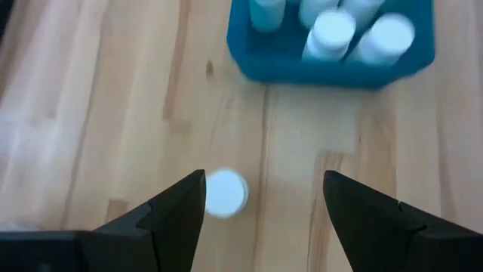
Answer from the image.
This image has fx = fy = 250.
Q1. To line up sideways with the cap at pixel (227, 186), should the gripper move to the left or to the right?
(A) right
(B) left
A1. B

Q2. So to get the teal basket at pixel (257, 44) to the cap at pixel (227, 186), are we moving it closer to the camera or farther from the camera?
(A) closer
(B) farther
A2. A

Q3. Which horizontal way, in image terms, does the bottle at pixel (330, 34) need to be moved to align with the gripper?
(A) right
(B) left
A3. B

